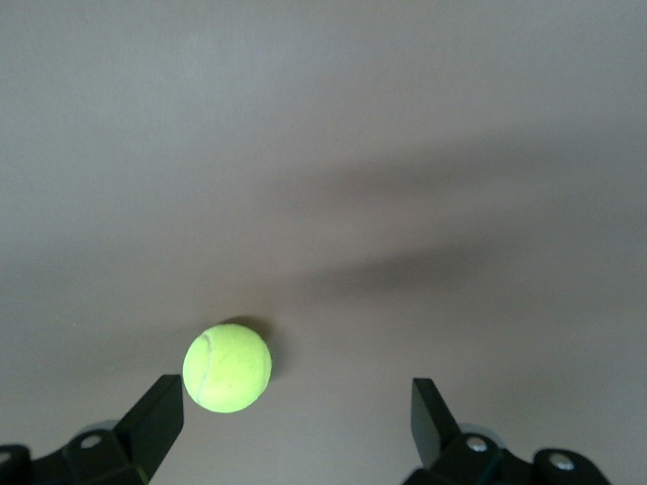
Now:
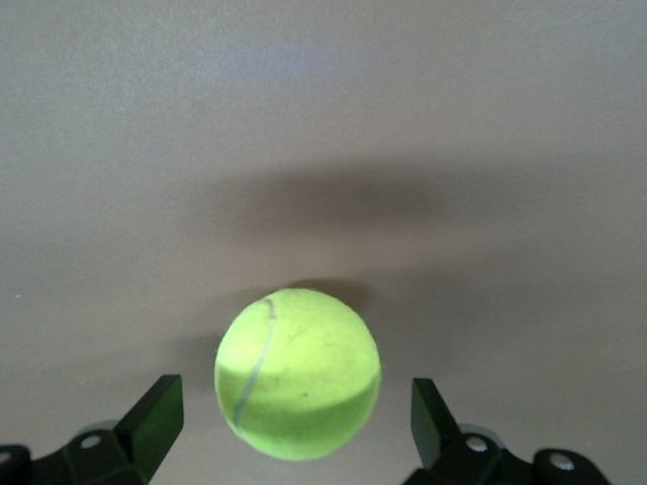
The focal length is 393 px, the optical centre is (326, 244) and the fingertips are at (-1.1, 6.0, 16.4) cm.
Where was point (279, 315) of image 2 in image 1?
[213, 348]
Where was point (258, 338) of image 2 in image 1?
[203, 360]
